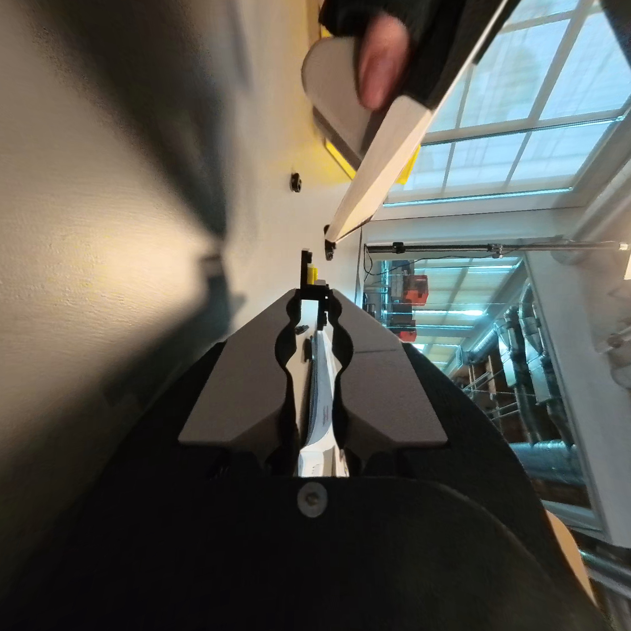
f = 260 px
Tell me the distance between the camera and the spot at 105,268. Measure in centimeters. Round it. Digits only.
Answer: 7
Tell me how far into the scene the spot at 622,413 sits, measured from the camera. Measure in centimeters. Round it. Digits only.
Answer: 224
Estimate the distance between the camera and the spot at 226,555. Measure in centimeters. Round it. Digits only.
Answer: 4
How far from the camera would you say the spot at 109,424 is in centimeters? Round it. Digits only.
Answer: 7
